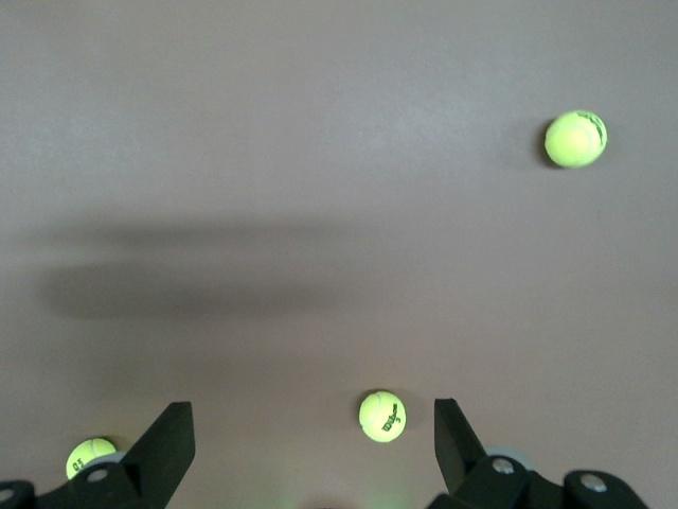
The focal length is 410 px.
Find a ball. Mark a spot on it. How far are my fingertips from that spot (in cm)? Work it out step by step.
Where the fingertips would meet: at (314, 405), depth: about 16.4 cm
Ball: at (575, 142), depth: about 48.5 cm
Ahead = object depth - fingertip depth = 48.5 - 16.4 = 32.1 cm
Right of the fingertips: about 29.0 cm
Down from the fingertips: about -19.5 cm
Straight-line distance = sqrt(ahead^2 + right^2 + down^2) = sqrt(32.1^2 + 29.0^2 + (-19.5)^2) = 47.5 cm
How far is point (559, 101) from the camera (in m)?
0.526
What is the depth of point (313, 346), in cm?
61.6
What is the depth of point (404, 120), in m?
0.539
